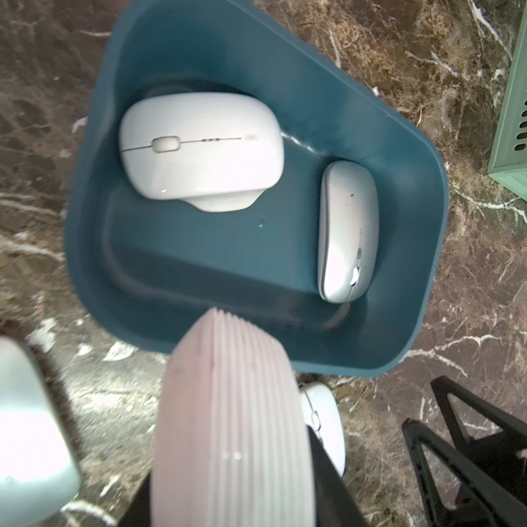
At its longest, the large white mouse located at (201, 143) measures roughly 105 millimetres.
